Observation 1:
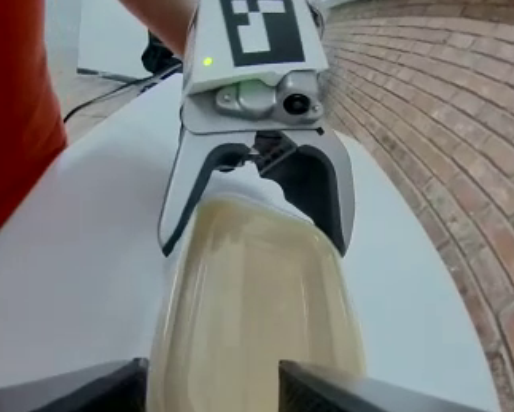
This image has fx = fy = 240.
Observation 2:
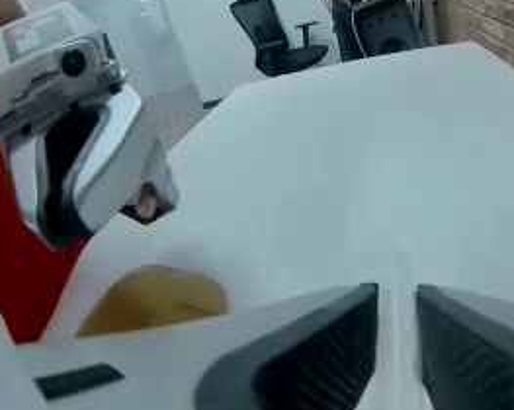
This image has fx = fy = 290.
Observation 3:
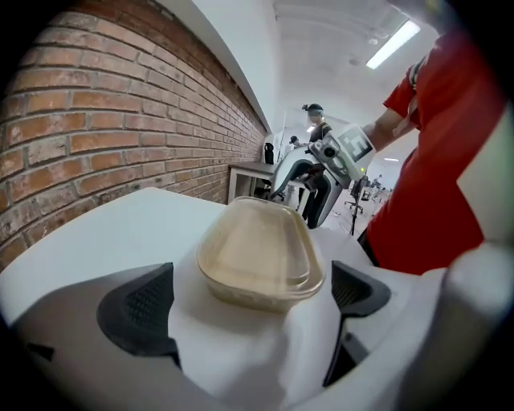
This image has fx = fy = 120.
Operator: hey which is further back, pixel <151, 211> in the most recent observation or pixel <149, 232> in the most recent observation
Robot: Pixel <151, 211> in the most recent observation is farther.
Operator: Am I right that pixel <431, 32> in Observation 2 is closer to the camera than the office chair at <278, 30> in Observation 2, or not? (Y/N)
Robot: Y
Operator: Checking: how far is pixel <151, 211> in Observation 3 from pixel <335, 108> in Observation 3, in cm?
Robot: Roughly 368.9 cm in a straight line.
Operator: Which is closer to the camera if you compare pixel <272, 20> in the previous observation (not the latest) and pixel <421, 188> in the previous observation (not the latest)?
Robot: Pretty sure it's pixel <421, 188> in the previous observation (not the latest).
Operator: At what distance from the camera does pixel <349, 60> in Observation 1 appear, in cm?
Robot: 144.3 cm or so.
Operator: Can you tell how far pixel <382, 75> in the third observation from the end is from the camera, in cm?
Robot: Pixel <382, 75> in the third observation from the end sits about 102.7 cm away.
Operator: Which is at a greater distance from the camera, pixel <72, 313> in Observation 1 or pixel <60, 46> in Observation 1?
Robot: pixel <60, 46> in Observation 1
